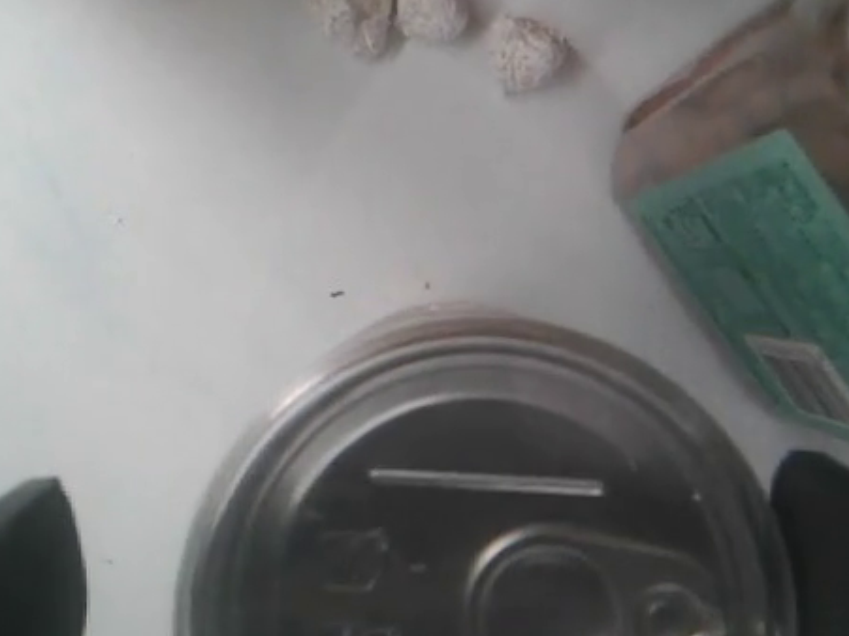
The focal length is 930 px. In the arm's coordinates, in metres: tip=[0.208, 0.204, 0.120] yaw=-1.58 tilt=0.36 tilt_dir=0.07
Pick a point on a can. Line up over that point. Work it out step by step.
Can: pixel (486, 591)
Going straight down, the gripper lands at: (402, 549)
Offset right in the image ≈ 0.010 m
Offset up in the image ≈ -0.001 m
Image right, in the arm's axes = (cos(yaw), sin(yaw)) = (cos(-1.58), sin(-1.58)) = (-0.009, -1.000)
Image up, in the arm's axes = (-sin(yaw), cos(yaw)) = (1.000, -0.009)
Move = offset right × image right + offset up × image up = 0.010 × (-0.009, -1.000) + (-0.001) × (1.000, -0.009) = (-0.001, -0.010) m
Target = tip + move = (0.208, 0.204) + (-0.001, -0.010) = (0.207, 0.194) m
Distance to move = √((-0.001)² + (-0.010)²) = 0.010 m
Already lined up (within 0.02 m)? 0.010 < 0.02, so yes
